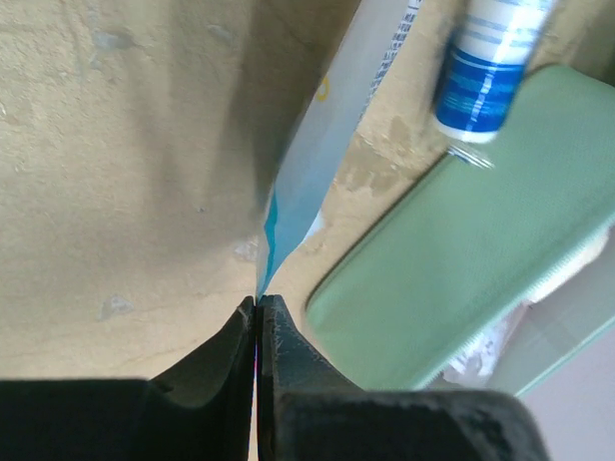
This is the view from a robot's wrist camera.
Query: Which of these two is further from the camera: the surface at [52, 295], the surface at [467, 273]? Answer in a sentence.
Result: The surface at [467, 273] is deeper.
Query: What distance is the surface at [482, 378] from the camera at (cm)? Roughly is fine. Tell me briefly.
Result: Around 38 cm.
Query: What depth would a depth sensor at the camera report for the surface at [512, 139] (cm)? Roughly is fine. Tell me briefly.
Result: Close to 22 cm.
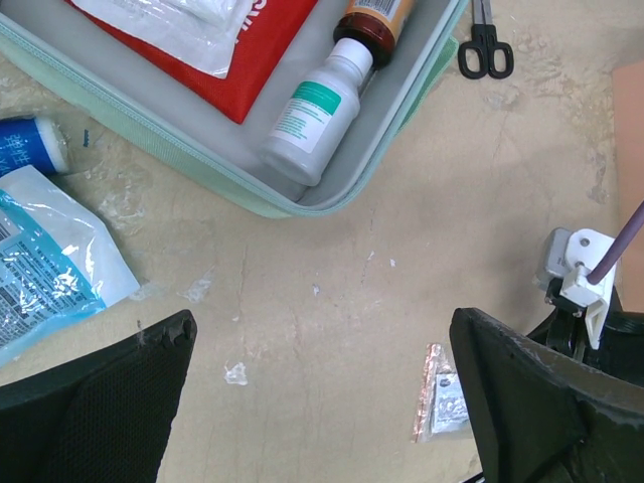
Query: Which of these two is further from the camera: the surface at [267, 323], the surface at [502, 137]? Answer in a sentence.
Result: The surface at [502, 137] is deeper.
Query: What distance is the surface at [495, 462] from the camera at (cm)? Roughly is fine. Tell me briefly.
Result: Around 11 cm.
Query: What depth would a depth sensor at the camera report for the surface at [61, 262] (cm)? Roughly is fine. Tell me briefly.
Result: Close to 26 cm.
